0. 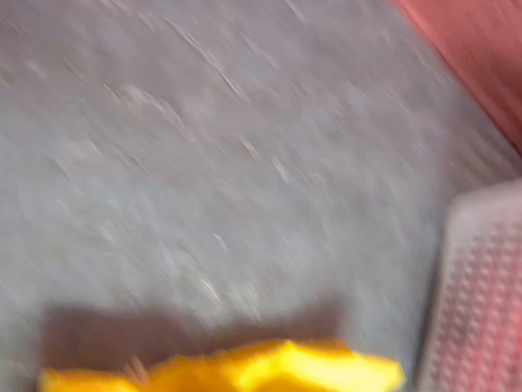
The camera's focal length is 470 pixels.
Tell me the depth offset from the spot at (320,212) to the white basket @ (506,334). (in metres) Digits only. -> 0.059
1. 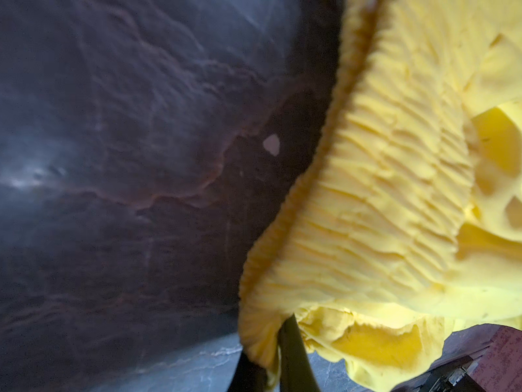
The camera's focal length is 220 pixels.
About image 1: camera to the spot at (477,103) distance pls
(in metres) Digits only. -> 0.065
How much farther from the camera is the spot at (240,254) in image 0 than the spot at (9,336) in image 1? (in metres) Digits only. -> 0.254
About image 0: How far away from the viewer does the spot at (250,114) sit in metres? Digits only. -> 0.317
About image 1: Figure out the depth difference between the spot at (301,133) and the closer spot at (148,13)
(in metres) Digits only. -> 0.025
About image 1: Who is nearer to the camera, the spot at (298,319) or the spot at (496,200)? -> spot at (496,200)
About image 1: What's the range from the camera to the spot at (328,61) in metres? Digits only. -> 0.063
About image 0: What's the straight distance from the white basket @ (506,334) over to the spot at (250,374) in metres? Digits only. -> 0.237
